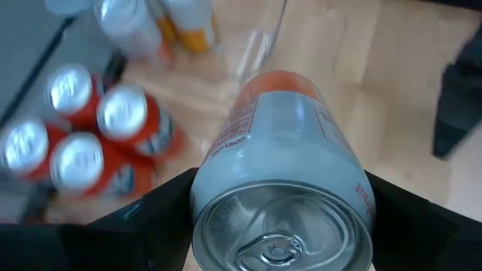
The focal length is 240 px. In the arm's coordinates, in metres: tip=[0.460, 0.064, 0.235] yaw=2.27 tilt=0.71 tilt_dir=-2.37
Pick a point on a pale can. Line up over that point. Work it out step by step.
Pale can: pixel (282, 173)
Going straight down, the gripper lands at: (265, 180)
Gap right in the image ~ 0.005 m
Gap up in the image ~ -0.005 m (measured parallel to the ground, though from here the point appears above the landing spot)
Image right, in the arm's axes = (cos(yaw), sin(yaw)) = (cos(2.27), sin(2.27)) = (-0.644, 0.765)
Image up, in the arm's axes = (-sin(yaw), cos(yaw)) = (-0.765, -0.644)
Move = gap right * image right + gap up * image up = 0.005 * (-0.644, 0.765) + (-0.005) * (-0.765, -0.644) = (0.001, 0.007) m
Goal = tip + move = (0.460, 0.064) + (0.001, 0.007) = (0.461, 0.071) m
Distance to move = sqrt(0.001**2 + 0.007**2) = 0.007 m
Lined up already (within 0.02 m)? 0.007 < 0.02, so yes
